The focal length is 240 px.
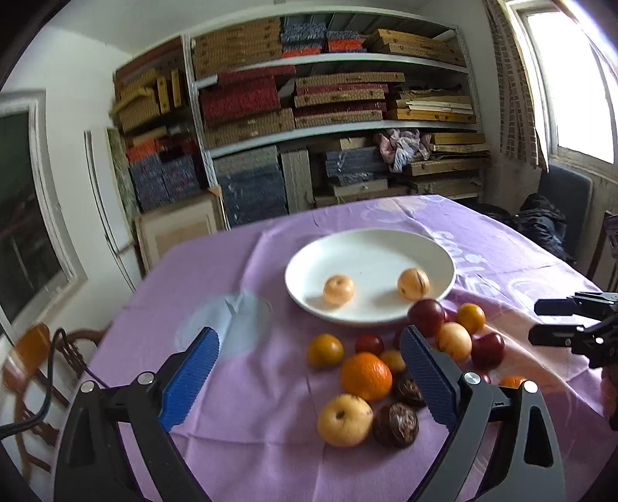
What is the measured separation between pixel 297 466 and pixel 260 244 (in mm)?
462

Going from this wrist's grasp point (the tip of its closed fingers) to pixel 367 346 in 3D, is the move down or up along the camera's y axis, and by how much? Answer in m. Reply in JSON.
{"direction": "down", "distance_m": 0.051}

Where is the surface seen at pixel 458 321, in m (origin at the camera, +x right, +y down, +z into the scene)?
(0.167, 0.066, 0.227)

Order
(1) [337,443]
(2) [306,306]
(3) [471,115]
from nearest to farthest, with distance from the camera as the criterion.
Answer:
(1) [337,443] → (2) [306,306] → (3) [471,115]

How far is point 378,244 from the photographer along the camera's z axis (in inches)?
17.17

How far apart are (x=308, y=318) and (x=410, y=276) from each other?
5.73 inches

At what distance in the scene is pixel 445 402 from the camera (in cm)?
6.1

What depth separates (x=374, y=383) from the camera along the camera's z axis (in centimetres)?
17.6

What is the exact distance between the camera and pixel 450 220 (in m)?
0.531

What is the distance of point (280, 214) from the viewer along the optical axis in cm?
147.1

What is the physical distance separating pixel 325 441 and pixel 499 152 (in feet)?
6.149

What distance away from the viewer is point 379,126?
1.235m

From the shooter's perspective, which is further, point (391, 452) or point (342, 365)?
point (342, 365)

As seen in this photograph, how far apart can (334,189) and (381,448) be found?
1.384 m

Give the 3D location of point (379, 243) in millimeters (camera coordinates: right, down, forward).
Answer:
(131, -37, 436)

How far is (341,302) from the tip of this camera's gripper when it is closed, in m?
0.180

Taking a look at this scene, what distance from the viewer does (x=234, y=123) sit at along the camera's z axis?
1.134 metres

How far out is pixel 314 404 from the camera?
202mm

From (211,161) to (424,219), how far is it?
1.234 meters

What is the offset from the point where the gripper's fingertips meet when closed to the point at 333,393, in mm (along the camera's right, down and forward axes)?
(22, 94, 80)

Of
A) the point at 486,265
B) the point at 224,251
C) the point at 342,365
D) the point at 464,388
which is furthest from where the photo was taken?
the point at 224,251

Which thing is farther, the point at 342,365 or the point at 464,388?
the point at 342,365

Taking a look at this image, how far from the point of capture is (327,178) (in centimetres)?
143.1

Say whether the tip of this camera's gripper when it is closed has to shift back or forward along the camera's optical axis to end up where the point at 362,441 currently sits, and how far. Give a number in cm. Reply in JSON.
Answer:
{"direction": "forward", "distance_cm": 2.9}

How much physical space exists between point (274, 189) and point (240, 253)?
3.109 feet

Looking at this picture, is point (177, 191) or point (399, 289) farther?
point (177, 191)

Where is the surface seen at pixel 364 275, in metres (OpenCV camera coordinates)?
(0.086, 0.019, 0.373)
